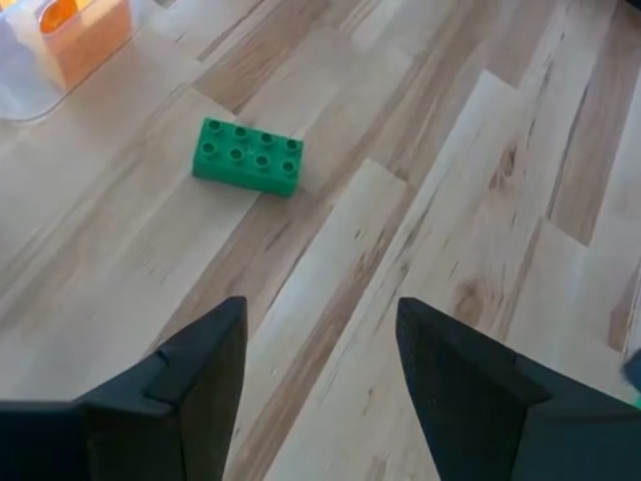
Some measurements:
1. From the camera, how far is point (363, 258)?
11.1 in
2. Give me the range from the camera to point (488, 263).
12.1 in
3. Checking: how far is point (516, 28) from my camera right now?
16.0 in
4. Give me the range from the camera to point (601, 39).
17.0 in
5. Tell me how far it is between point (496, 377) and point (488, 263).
10.0 in
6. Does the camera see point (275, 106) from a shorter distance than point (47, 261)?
no
